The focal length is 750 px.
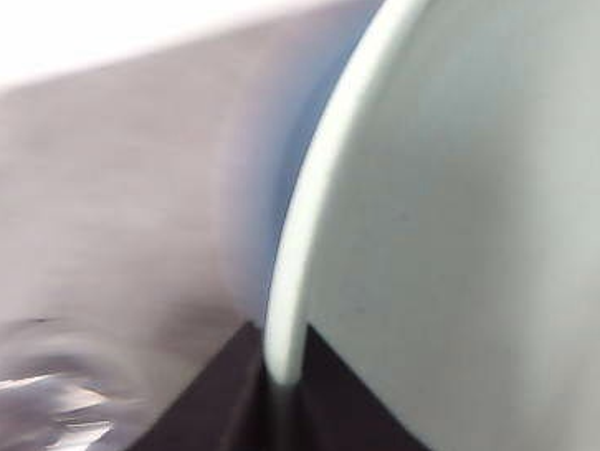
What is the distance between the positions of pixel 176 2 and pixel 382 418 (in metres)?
0.673

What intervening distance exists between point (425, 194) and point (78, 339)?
1.014 ft

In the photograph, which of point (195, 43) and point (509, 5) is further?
point (195, 43)

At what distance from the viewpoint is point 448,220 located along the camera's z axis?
0.150 m

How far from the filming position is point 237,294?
0.553 meters

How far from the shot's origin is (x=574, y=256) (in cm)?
17.5

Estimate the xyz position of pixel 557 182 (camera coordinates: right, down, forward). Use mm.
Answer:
(57, -10, 167)

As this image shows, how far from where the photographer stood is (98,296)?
0.649 m

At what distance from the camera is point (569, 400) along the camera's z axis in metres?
0.181

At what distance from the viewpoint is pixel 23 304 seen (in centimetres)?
71.3

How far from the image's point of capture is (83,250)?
2.276 ft

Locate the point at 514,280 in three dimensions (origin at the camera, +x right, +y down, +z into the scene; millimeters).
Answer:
(47, 12, 167)

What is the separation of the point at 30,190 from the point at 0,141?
0.141m

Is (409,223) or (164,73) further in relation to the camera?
(164,73)

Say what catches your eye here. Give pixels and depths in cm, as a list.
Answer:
- green plate (559,218): 17.0 cm

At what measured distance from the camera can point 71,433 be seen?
43.7 cm

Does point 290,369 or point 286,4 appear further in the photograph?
point 286,4

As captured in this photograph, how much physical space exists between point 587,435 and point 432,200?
7.9 centimetres
